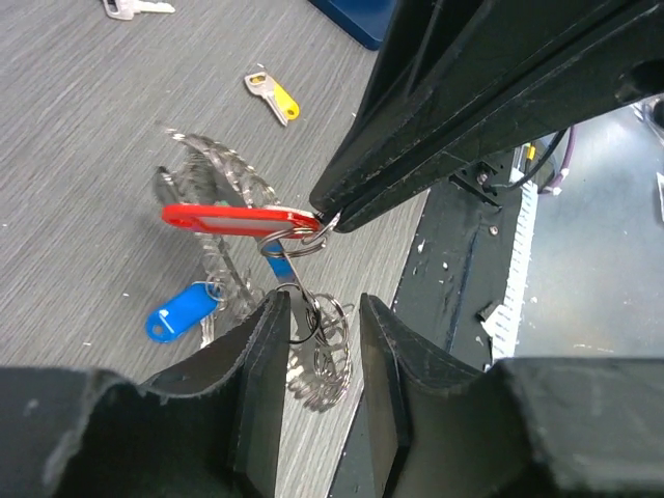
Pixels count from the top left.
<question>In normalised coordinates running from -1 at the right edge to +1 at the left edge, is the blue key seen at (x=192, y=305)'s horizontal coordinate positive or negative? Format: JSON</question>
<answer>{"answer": "positive"}</answer>
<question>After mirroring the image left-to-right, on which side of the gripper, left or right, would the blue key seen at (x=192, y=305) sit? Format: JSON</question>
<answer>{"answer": "right"}</answer>
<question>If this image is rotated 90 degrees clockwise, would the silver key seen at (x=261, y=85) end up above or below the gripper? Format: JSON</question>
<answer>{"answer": "above"}</answer>
